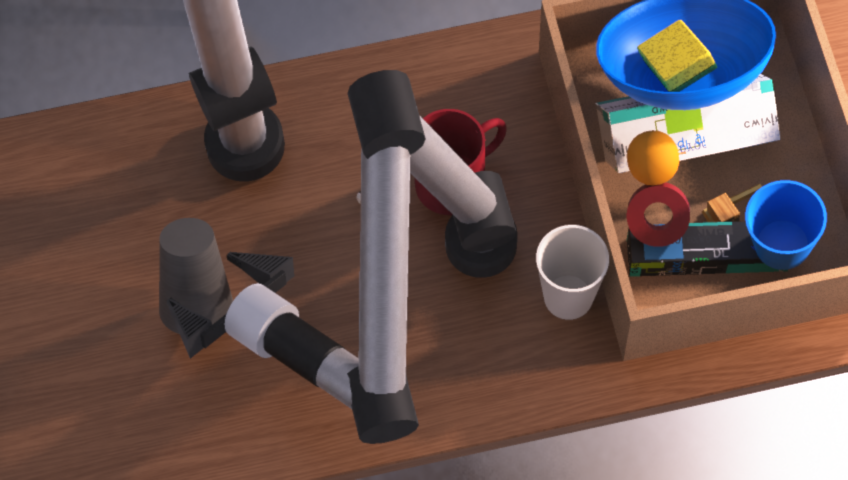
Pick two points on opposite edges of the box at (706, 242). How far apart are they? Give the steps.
Physical size ≈ 5.6 cm
Opposite edges: (706, 223), (707, 273)
Size in the image = √((707 − 706)² + (273 − 223)²) = 50 px
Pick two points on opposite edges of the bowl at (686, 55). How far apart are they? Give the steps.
Physical size ≈ 19.2 cm
Opposite edges: (596, 55), (770, 55)
Size in the image = 770 − 596 = 174 px
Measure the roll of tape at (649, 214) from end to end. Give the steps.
Physical size ≈ 6.8 cm
Opposite edges: (627, 214), (689, 214)
Size in the image = 689 − 627 = 62 px
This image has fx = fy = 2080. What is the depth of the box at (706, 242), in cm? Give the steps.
Distance from the camera = focal length × physical size / size in the image = 2080 × 5.6 / 50 = 233.0 cm
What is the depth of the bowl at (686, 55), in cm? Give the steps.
Distance from the camera = focal length × physical size / size in the image = 2080 × 19.2 / 174 = 229.5 cm
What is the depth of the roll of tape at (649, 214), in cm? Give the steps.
Distance from the camera = focal length × physical size / size in the image = 2080 × 6.8 / 62 = 228.1 cm
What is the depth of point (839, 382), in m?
3.00
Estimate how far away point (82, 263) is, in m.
2.36
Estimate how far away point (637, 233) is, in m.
2.29
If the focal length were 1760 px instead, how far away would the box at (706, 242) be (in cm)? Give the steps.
Distance from the camera = focal length × physical size / size in the image = 1760 × 5.6 / 50 = 197.1 cm
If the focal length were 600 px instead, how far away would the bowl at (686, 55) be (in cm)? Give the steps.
Distance from the camera = focal length × physical size / size in the image = 600 × 19.2 / 174 = 66.2 cm
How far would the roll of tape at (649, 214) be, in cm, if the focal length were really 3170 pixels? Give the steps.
Distance from the camera = focal length × physical size / size in the image = 3170 × 6.8 / 62 = 347.7 cm
